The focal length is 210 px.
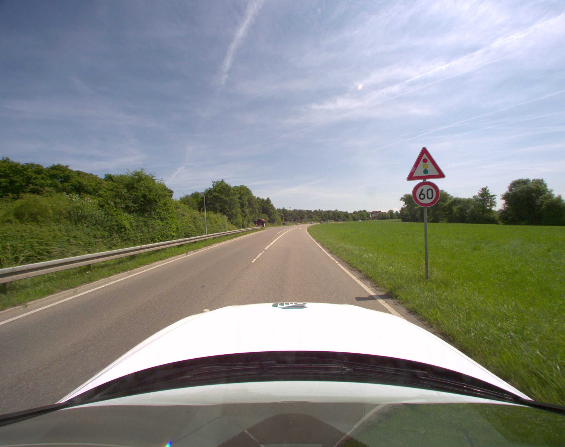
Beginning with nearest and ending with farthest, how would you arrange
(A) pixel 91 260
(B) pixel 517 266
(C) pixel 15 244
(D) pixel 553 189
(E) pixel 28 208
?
(B) pixel 517 266 < (A) pixel 91 260 < (C) pixel 15 244 < (E) pixel 28 208 < (D) pixel 553 189

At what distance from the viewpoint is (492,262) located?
646 centimetres

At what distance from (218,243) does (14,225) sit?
33.3ft

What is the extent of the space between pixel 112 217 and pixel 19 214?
3687 millimetres

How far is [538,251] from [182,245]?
1620 centimetres

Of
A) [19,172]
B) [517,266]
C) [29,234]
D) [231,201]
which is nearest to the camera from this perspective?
[517,266]

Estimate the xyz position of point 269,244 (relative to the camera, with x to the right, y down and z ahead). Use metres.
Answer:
(-1.24, 1.56, 15.10)

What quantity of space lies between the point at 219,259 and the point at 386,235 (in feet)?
54.3

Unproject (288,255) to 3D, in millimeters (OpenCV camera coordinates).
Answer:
(85, 1540, 9801)

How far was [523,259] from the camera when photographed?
6828 mm

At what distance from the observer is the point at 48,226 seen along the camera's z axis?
10.2 m

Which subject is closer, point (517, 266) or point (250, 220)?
point (517, 266)

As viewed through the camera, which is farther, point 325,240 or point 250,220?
point 250,220

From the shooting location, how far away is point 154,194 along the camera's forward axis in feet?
50.4

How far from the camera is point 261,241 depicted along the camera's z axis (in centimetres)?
1848

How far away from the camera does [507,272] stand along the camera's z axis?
5464 mm

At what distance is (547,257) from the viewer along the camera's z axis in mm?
6717

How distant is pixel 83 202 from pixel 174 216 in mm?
7504

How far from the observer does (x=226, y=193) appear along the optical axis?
42.9 metres

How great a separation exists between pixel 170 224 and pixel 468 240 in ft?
73.0

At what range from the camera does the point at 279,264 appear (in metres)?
7.87

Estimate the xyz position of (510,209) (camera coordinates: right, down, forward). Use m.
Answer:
(68.35, -3.85, 64.37)

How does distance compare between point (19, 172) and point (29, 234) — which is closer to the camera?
point (29, 234)
